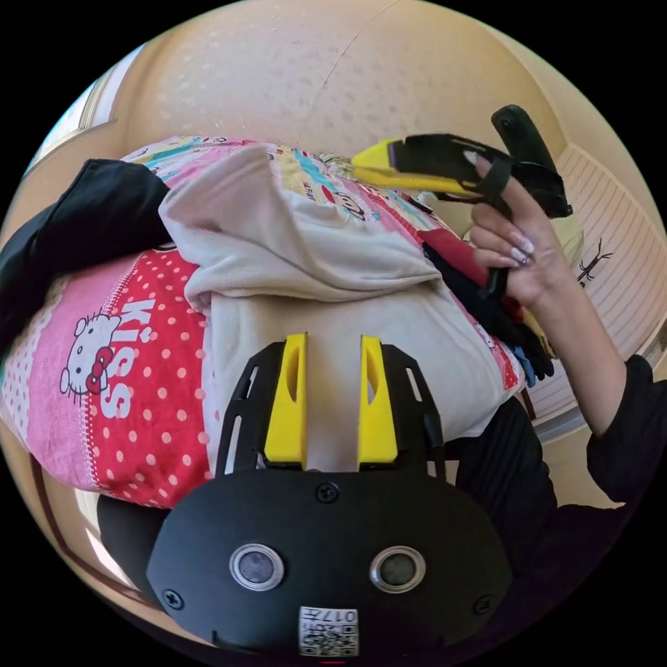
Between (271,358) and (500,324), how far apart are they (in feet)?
1.73

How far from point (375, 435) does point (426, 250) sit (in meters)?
0.61

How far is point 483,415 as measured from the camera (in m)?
0.28

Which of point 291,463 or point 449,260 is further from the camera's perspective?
point 449,260

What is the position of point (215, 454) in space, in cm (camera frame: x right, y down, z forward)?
(-8.1, 7.5, 10.2)

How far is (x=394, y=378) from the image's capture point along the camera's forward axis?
0.300 feet

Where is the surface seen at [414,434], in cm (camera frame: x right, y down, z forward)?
(3.0, 3.7, 6.8)

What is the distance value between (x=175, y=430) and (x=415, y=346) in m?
0.26

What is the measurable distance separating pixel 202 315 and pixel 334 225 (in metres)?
0.29

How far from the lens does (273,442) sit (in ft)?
0.21

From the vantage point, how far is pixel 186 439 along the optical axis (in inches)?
3.82

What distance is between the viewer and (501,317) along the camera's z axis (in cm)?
37.9

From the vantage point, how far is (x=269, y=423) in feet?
0.23

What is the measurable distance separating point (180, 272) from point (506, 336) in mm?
668

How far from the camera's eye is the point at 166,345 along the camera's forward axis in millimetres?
115

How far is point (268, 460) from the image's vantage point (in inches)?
2.39

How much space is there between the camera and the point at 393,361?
0.10 metres

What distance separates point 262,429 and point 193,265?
20.3 centimetres

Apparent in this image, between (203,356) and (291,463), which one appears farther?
(203,356)

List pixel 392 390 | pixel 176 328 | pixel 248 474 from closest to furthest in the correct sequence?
pixel 248 474
pixel 392 390
pixel 176 328

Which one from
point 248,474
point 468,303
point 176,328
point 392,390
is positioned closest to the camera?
point 248,474

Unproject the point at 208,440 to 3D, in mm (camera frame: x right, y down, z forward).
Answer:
(-85, 66, 103)

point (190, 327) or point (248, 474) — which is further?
point (190, 327)
